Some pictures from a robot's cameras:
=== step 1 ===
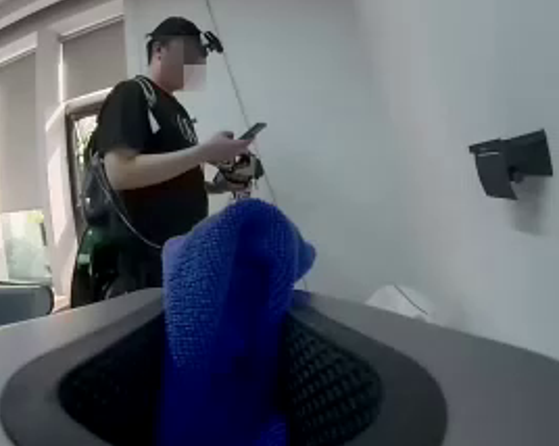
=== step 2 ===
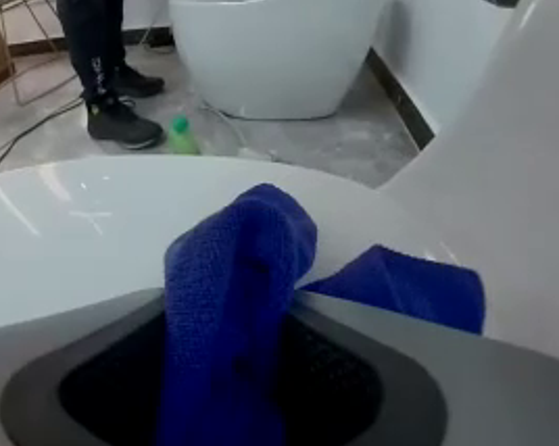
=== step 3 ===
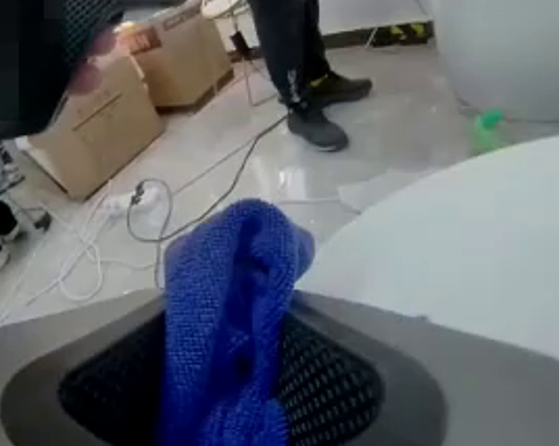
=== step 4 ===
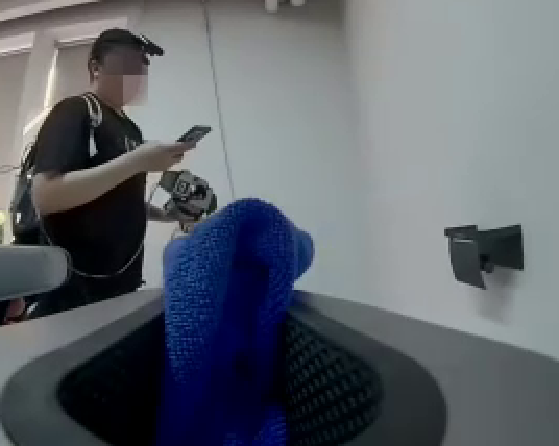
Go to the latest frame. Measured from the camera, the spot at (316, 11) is 1.9m away.
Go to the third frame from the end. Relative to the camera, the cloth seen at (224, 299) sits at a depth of 0.1m.
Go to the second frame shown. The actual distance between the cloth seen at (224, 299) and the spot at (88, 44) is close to 0.9m.
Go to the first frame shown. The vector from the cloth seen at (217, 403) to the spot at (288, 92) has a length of 1.8m.
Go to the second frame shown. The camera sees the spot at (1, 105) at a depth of 1.1m.
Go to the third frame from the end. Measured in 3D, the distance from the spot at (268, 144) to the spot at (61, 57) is 1.5m.
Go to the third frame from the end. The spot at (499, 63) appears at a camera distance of 0.2m.
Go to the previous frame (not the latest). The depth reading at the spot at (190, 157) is 1.3m.
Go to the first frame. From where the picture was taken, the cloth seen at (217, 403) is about 0.1m away.
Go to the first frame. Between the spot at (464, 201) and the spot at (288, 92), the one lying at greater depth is the spot at (288, 92).
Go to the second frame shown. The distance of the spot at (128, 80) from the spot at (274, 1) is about 0.7m.
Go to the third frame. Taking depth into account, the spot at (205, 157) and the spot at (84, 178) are 0.5m apart.
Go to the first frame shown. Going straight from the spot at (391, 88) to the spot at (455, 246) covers 0.8m.
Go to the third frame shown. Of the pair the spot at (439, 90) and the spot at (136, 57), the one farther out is the spot at (136, 57).
